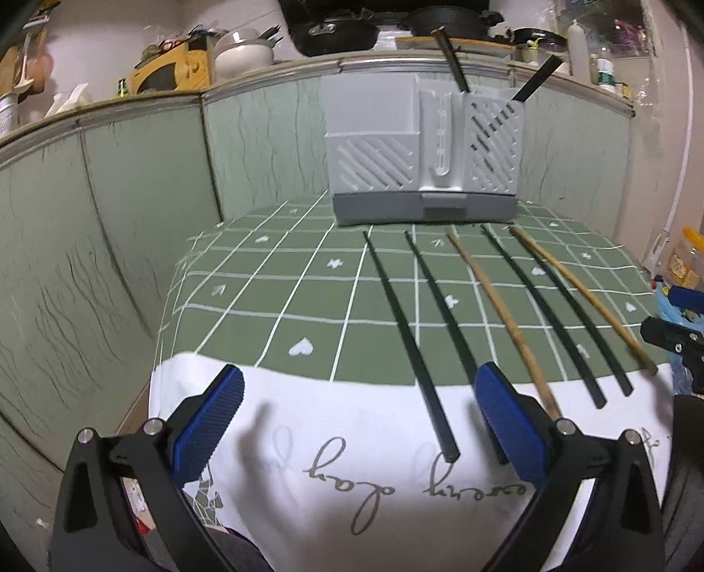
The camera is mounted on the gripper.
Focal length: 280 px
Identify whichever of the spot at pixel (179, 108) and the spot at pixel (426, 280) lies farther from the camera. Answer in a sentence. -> That would be the spot at pixel (179, 108).
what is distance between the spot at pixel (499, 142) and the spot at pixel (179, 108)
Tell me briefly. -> Around 820 mm, point to point.
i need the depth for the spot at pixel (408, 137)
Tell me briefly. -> 272 mm.
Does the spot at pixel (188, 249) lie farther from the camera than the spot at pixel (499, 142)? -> yes
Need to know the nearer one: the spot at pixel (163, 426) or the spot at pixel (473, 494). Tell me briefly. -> Looks like the spot at pixel (163, 426).
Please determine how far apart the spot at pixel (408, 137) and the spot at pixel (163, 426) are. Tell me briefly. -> Somewhere around 315 mm.
